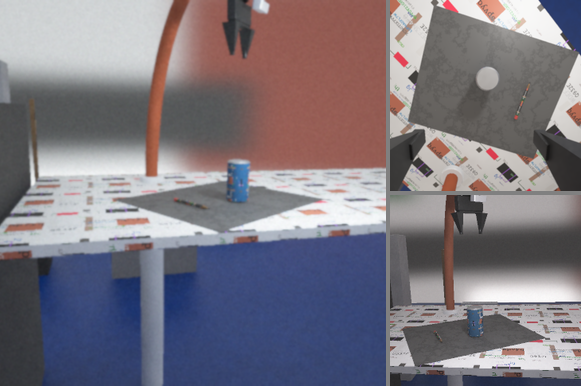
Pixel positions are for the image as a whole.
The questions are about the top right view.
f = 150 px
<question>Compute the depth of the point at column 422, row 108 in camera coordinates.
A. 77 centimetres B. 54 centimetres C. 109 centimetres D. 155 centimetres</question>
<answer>B. 54 centimetres</answer>
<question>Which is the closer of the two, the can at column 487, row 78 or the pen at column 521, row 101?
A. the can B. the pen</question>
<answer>A. the can</answer>
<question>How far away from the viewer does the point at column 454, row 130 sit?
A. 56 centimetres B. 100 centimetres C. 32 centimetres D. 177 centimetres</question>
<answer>A. 56 centimetres</answer>
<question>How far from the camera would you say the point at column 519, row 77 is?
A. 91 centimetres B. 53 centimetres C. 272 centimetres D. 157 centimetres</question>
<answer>B. 53 centimetres</answer>
